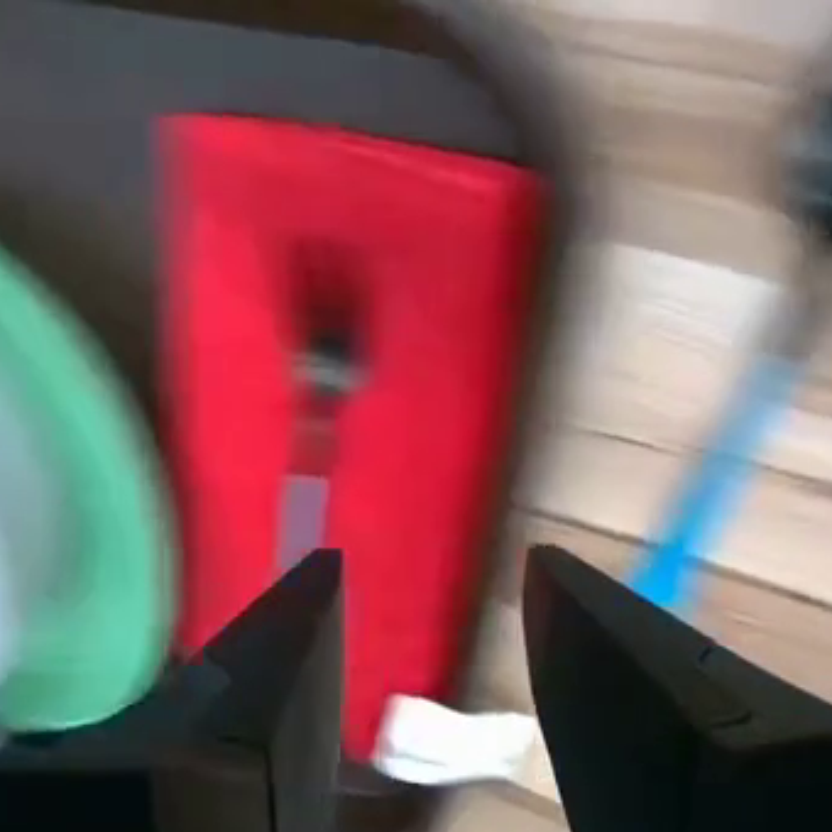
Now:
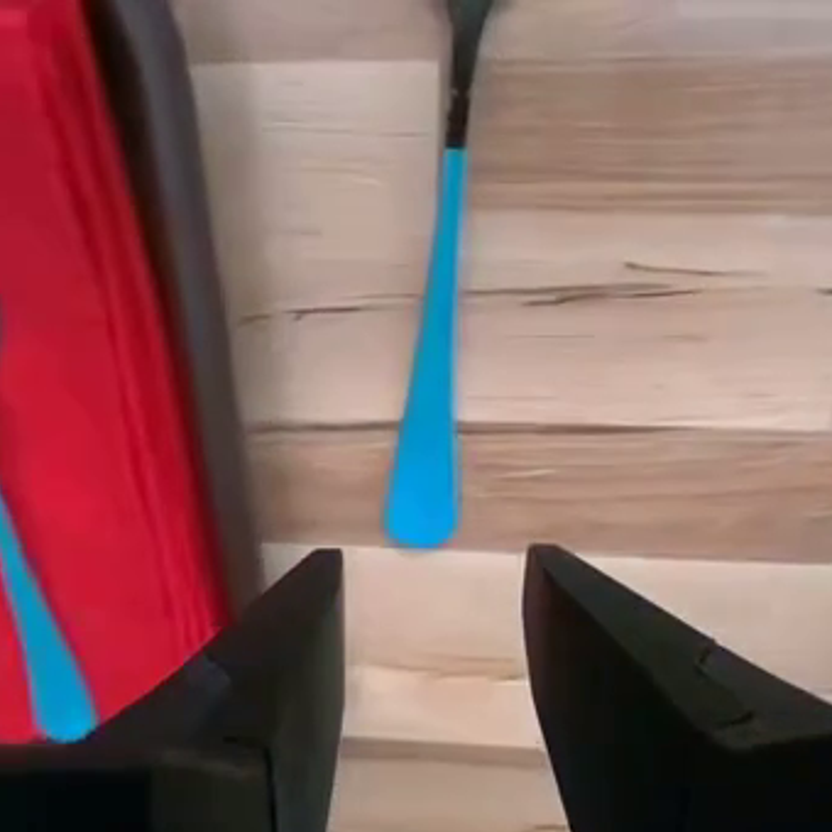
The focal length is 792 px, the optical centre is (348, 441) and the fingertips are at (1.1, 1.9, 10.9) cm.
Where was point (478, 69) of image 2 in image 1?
out of view
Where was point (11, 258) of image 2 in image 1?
[404, 341]
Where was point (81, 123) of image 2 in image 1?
[511, 274]
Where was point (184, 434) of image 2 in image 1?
[475, 498]
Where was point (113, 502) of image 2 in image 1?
[397, 530]
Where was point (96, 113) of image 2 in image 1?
[524, 268]
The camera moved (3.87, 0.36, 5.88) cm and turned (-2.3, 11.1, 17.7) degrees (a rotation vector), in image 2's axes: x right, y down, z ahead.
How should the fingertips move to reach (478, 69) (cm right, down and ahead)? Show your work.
In image 1: out of view, so can't triangulate
Depth by eye ≈ 16.8 cm
Right of the camera = (x - centre x) · depth / focal length = (478 - 348) · 16.8 / 792 = 2.8 cm
Down from the camera = (y - centre y) · depth / focal length = (69 - 441) · 16.8 / 792 = -7.9 cm
From the fingertips = (right, down, depth) - fingertips = (2.8, -7.9, 16.8) - (1.1, 1.9, 10.9) = (1.7, -9.8, 5.9) cm
Is that point where the fingertips would close? no
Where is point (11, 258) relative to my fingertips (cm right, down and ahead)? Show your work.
In image 1: (404, 341)
Lens distortion: small
Corrected for the turn = (404, 341) rotated by (2.3, -11.1, -17.7) degrees = (214, 319)
Shift in x = 214 - 11 = 203 px
Pixels from centre = 214 - 348 = -134 px
Depth = (focal length · move right - pixels from centre · move ahead) / shift = (792 · 3.87 - (-134) · 5.88) / 203 = (3065.04 - (-787.92)) / 203 = 3852.96 / 203 = 19.0 cm
Right of the camera = (x - centre x) · depth / focal length = (11 - 348) · 19.0 / 792 = -8.1 cm
Down from the camera = (y - centre y) · depth / focal length = (258 - 441) · 19.0 / 792 = -4.4 cm
From the fingertips = (right, down, depth) - fingertips = (-8.1, -4.4, 19.0) - (1.1, 1.9, 10.9) = (-9.2, -6.3, 8.1) cm
Is that point where the fingertips would close? no
